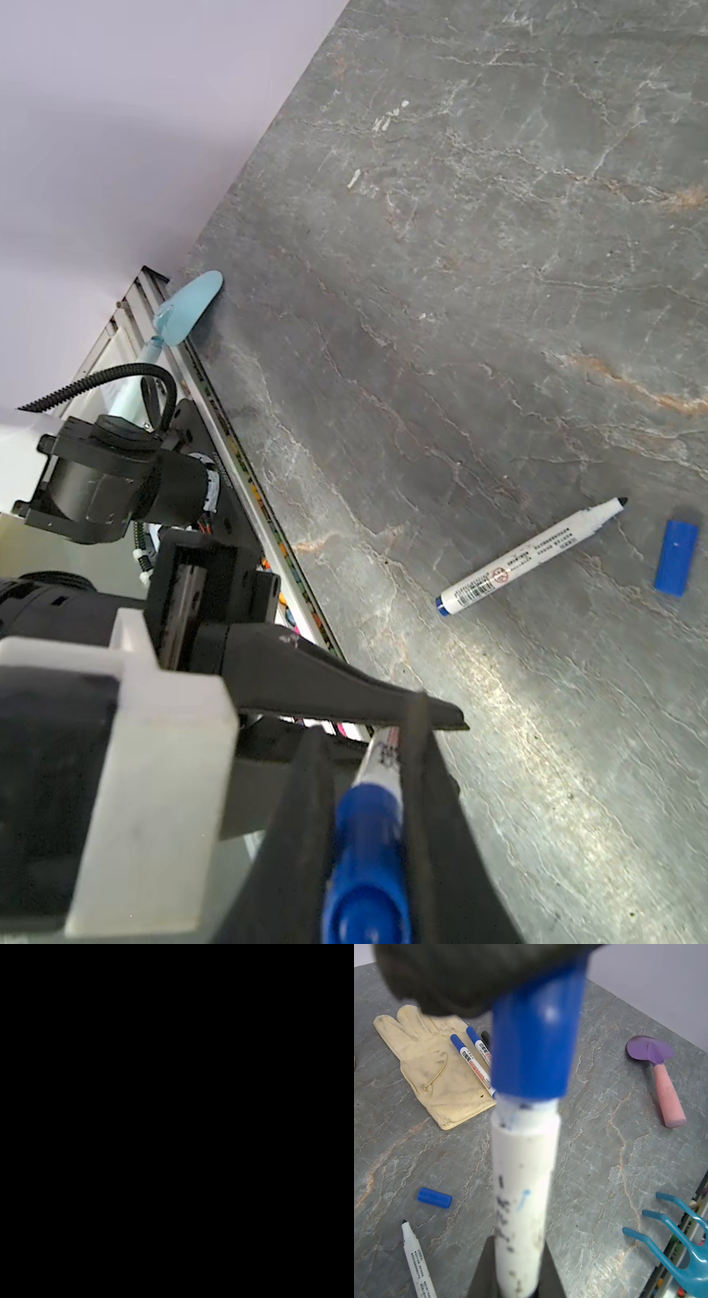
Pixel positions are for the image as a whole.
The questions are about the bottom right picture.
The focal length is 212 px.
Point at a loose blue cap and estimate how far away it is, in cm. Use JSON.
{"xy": [435, 1197], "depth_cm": 22.5}
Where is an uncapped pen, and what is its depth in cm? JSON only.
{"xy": [419, 1271], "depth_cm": 19.1}
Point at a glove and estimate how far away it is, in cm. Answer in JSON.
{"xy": [430, 1080], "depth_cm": 30.3}
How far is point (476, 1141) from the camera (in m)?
0.274
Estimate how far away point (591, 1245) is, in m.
0.229
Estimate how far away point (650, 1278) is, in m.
0.220
